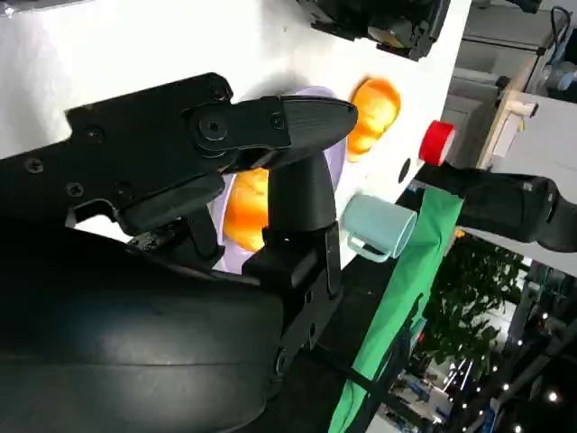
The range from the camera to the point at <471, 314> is 419.1 centimeters.
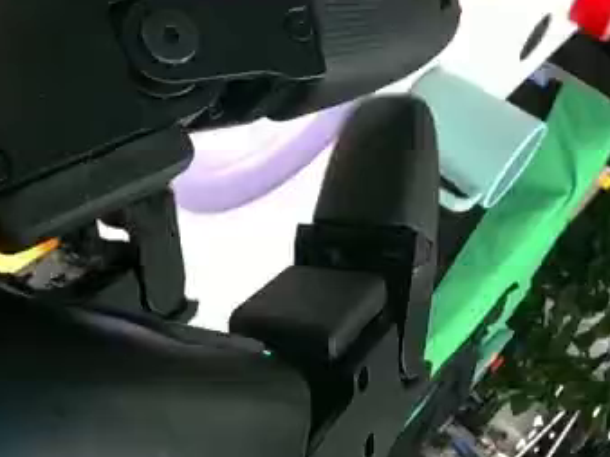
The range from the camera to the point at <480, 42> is 59.7 centimeters.
